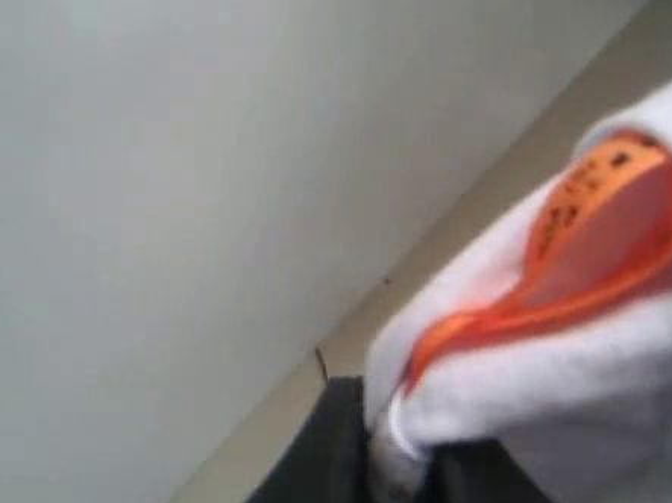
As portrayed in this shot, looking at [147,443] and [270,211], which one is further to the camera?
[147,443]

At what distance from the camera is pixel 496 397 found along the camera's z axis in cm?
9.6

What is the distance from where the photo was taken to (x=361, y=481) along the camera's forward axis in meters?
0.085

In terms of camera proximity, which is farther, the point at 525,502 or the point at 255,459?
the point at 255,459

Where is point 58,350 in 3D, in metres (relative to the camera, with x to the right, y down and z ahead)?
(-0.274, 0.098, 0.768)

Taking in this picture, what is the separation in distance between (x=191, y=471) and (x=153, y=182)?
424 millimetres

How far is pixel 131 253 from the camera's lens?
2.341 feet

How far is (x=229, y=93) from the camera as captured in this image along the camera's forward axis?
63.0 cm

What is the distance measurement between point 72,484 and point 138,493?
8.1 centimetres

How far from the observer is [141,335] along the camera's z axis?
0.782 meters

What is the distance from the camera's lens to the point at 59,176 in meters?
0.647

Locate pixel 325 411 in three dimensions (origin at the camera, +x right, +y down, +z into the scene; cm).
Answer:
(-0.1, 2.2, 10.4)

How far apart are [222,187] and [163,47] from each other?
143mm

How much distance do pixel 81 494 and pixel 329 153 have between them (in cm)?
52.7

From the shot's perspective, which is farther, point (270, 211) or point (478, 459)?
point (270, 211)

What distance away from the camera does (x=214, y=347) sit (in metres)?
0.817

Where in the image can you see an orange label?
(586,243)

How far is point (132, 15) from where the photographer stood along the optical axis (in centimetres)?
57.2
